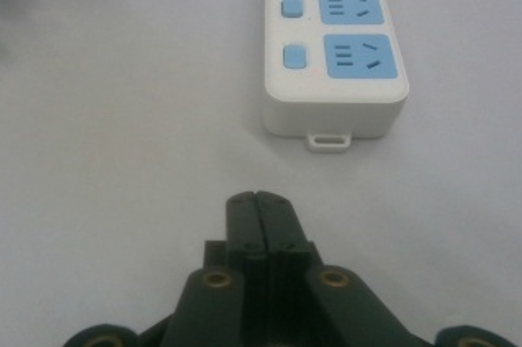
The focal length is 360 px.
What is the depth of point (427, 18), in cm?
24.1
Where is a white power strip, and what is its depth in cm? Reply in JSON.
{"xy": [336, 77], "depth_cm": 17.7}
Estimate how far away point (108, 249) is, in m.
0.17
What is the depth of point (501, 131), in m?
0.19
